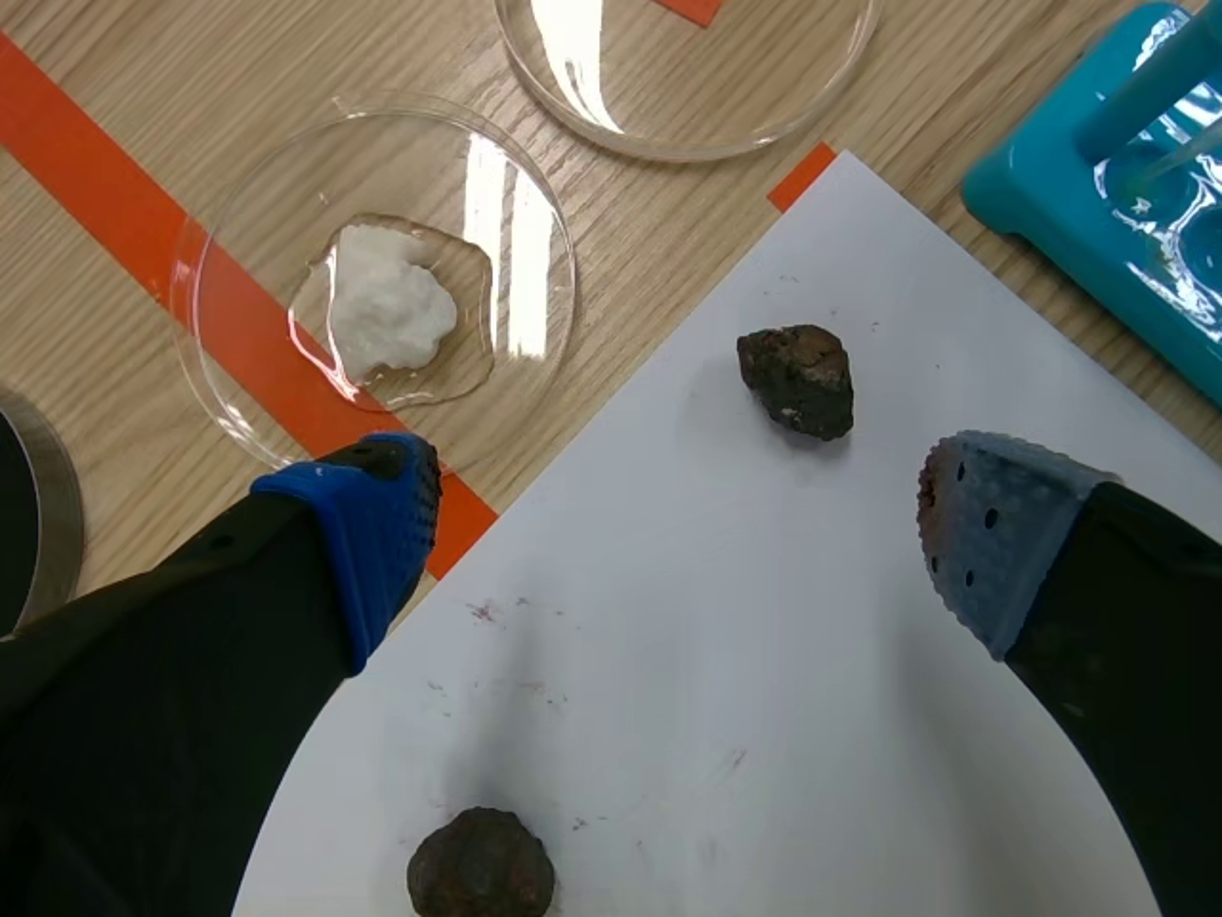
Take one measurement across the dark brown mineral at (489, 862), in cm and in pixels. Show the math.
Physical size ≈ 2.9 cm
Edge pixels: (411, 862), (550, 862)
Apparent size = 550 - 411 = 139 px
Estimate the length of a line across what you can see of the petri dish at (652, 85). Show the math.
Physical size ≈ 7.6 cm
Edge pixels: (524, 81), (846, 81)
Apparent size = 846 - 524 = 322 px
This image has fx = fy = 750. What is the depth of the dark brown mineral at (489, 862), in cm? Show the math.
Depth = focal length · physical size / apparent size = 750 · 2.9 / 139 = 15.6 cm
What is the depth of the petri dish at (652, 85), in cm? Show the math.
Depth = focal length · physical size / apparent size = 750 · 7.6 / 322 = 17.7 cm
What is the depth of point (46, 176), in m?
0.18
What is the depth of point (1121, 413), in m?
0.17
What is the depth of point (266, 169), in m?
0.18
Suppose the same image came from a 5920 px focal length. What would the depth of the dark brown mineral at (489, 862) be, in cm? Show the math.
Depth = focal length · physical size / apparent size = 5920 · 2.9 / 139 = 123.5 cm
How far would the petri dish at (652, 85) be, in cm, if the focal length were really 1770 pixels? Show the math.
Depth = focal length · physical size / apparent size = 1770 · 7.6 / 322 = 41.8 cm
